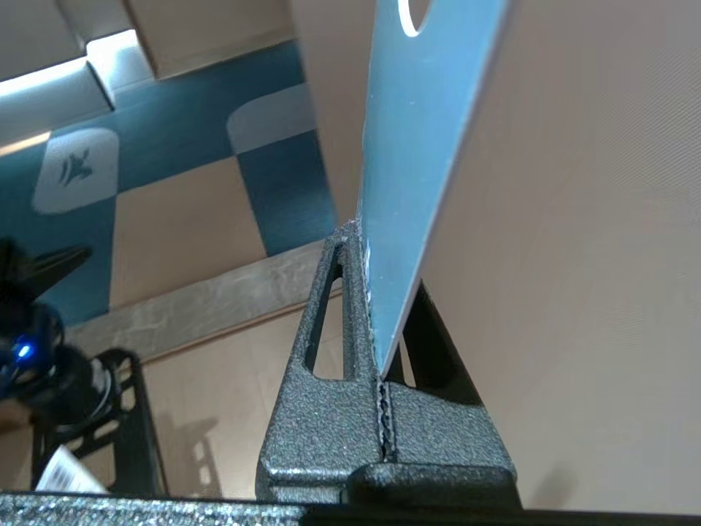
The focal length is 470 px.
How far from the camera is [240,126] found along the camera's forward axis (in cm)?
198.5

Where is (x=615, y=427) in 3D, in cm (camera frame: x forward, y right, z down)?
(31.7, 17.2, 10.6)

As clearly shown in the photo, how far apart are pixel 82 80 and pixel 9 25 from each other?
1.131 ft

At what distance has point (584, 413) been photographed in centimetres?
34.5

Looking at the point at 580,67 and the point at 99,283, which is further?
the point at 99,283

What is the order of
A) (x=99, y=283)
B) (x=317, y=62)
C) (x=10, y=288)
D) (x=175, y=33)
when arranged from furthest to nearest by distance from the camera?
(x=175, y=33)
(x=99, y=283)
(x=317, y=62)
(x=10, y=288)

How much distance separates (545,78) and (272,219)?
1.345 m

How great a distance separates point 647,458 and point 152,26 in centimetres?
263.4

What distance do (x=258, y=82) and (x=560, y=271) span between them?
219.4 centimetres

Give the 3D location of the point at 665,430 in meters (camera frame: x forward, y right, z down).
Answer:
(0.273, 0.174, 0.093)

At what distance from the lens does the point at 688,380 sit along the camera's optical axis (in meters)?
0.242

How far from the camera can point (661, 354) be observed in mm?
251

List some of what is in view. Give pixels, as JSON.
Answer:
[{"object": "sign", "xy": [417, 145]}]

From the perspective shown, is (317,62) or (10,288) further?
(317,62)

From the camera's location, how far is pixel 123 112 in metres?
2.238

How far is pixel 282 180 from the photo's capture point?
168.0 cm

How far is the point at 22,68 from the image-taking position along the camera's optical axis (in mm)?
2071

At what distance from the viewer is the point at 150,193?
1.741m
